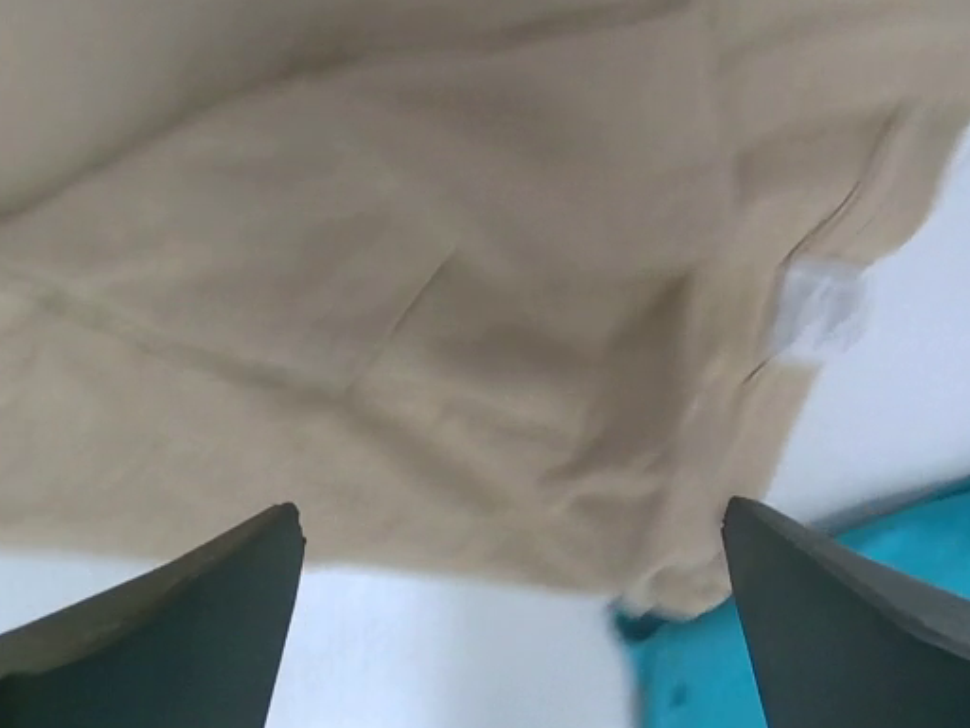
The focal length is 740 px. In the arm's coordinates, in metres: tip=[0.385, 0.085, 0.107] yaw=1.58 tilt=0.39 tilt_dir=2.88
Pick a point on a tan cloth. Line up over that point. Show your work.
Tan cloth: pixel (437, 290)
Spot straight below the gripper: (479, 333)
Gap right in the image ≈ -0.013 m
Gap up in the image ≈ 0.015 m
Image right, in the arm's axes = (cos(yaw), sin(yaw)) = (cos(1.58), sin(1.58)) = (-0.009, 1.000)
Image up, in the arm's axes = (-sin(yaw), cos(yaw)) = (-1.000, -0.009)
Move = gap right × image right + gap up × image up = -0.013 × (-0.009, 1.000) + 0.015 × (-1.000, -0.009) = (-0.015, -0.013) m
Target = tip + move = (0.385, 0.085) + (-0.015, -0.013) = (0.370, 0.072) m
Distance to move = √((-0.015)² + (-0.013)²) = 0.01985 m
Lined up to begin with (within 0.02 m)? 0.01985 < 0.02, so yes
